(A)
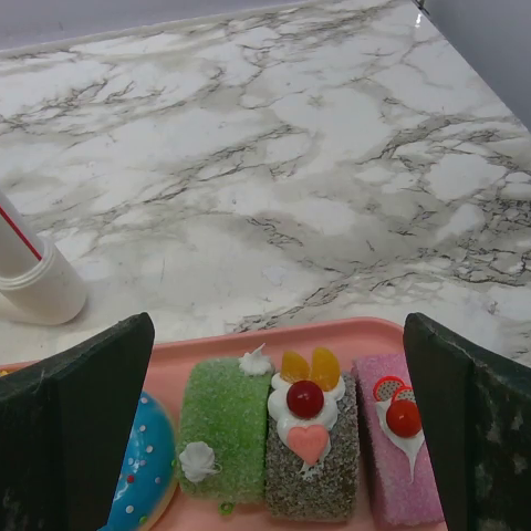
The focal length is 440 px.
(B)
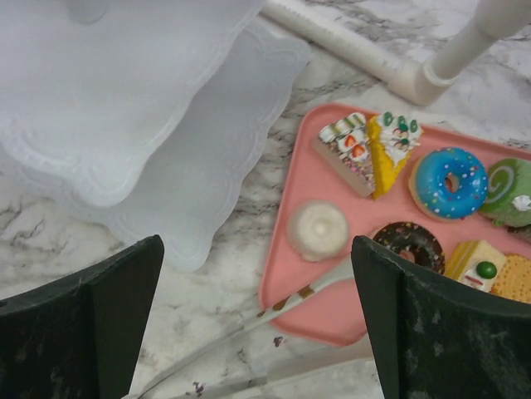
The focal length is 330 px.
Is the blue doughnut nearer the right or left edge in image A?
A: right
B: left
B
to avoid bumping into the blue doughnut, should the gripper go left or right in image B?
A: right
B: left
B
